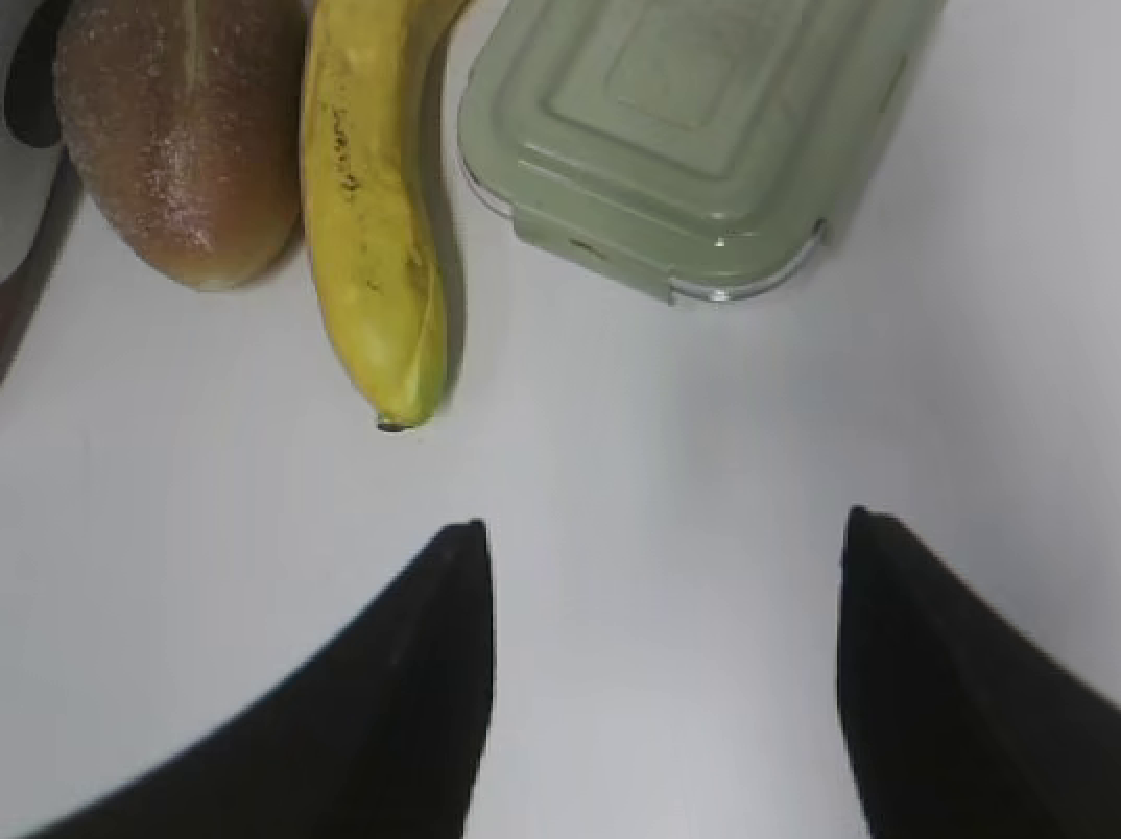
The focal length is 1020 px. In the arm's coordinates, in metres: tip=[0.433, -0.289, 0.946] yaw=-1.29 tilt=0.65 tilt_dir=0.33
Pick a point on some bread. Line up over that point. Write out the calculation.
Bread: at (182, 99)
Where the gripper would land: (676, 598)
Gap right in the picture ≈ -0.131 m
Gap up in the picture ≈ 0.135 m
Picture right, in the arm's axes = (cos(yaw), sin(yaw)) = (cos(-1.29), sin(-1.29)) = (0.277, -0.961)
Picture up, in the arm's axes = (-sin(yaw), cos(yaw)) = (0.961, 0.277)
Move = gap right * picture right + gap up * picture up = -0.131 * (0.277, -0.961) + 0.135 * (0.961, 0.277) = (0.093, 0.163) m
New position = tip + move = (0.433, -0.289) + (0.093, 0.163) = (0.526, -0.126) m
Distance to move = sqrt(0.093^2 + 0.163^2) = 0.188 m
Already lined up (within 0.02 m)? 0.188 >= 0.02, so no
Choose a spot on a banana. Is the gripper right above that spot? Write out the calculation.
Banana: at (376, 161)
Where the gripper would land: (676, 598)
Gap right in the picture ≈ -0.083 m
Gap up in the picture ≈ 0.123 m
Picture right, in the arm's axes = (cos(yaw), sin(yaw)) = (cos(-1.29), sin(-1.29)) = (0.277, -0.961)
Picture up, in the arm's axes = (-sin(yaw), cos(yaw)) = (0.961, 0.277)
Move = gap right * picture right + gap up * picture up = -0.083 * (0.277, -0.961) + 0.123 * (0.961, 0.277) = (0.095, 0.114) m
New position = tip + move = (0.433, -0.289) + (0.095, 0.114) = (0.528, -0.175) m
Distance to move = sqrt(0.095^2 + 0.114^2) = 0.148 m
Lined up (within 0.02 m)? 0.148 >= 0.02, so no
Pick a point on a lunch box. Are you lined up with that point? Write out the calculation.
Lunch box: at (712, 90)
Where the gripper would land: (676, 598)
Gap right in the picture ≈ 0.012 m
Gap up in the picture ≈ 0.125 m
Picture right, in the arm's axes = (cos(yaw), sin(yaw)) = (cos(-1.29), sin(-1.29)) = (0.277, -0.961)
Picture up, in the arm's axes = (-sin(yaw), cos(yaw)) = (0.961, 0.277)
Move = gap right * picture right + gap up * picture up = 0.012 * (0.277, -0.961) + 0.125 * (0.961, 0.277) = (0.123, 0.023) m
New position = tip + move = (0.433, -0.289) + (0.123, 0.023) = (0.556, -0.266) m
Distance to move = sqrt(0.123^2 + 0.023^2) = 0.125 m
Lined up (within 0.02 m)? 0.125 >= 0.02, so no
